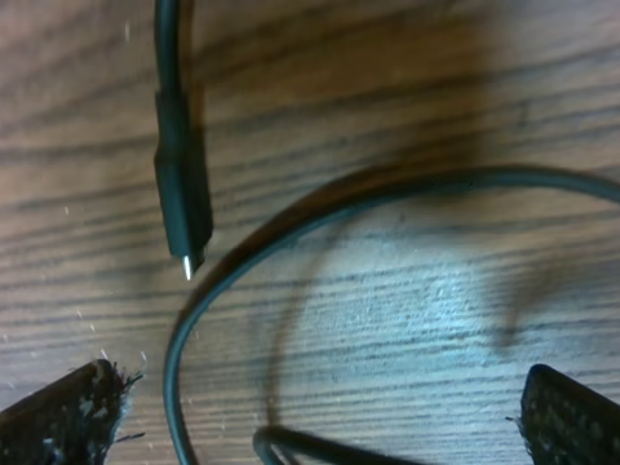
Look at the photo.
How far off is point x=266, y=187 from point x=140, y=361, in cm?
roughly 7.2cm
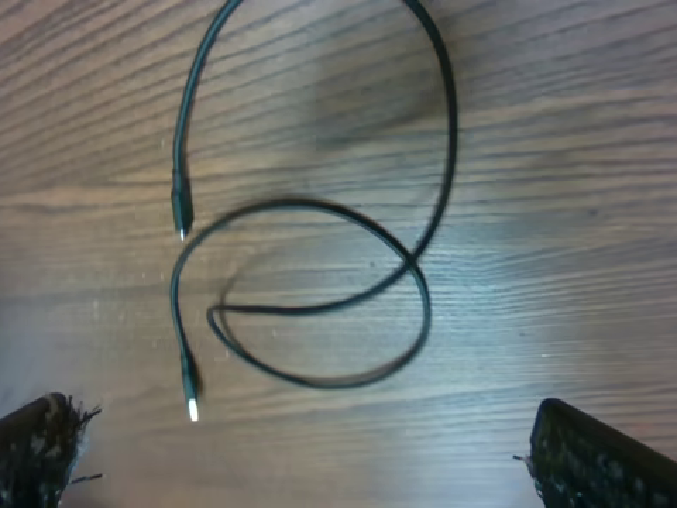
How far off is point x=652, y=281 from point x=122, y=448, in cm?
roughly 41.1cm
